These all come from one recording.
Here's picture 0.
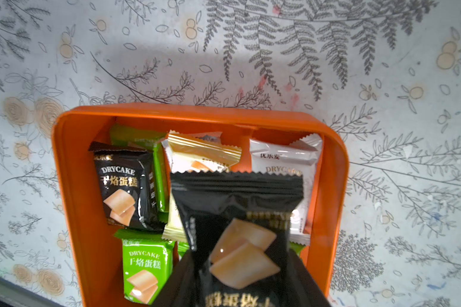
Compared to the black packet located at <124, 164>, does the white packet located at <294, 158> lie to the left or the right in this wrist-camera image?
right
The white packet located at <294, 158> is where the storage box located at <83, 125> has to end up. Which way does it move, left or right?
right
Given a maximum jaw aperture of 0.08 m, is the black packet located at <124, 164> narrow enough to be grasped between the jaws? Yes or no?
yes
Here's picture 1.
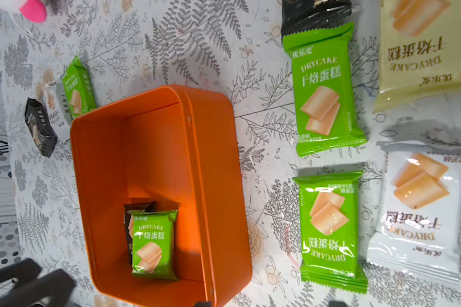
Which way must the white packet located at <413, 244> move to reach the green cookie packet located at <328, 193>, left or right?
left
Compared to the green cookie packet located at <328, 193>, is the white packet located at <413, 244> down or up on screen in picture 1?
down
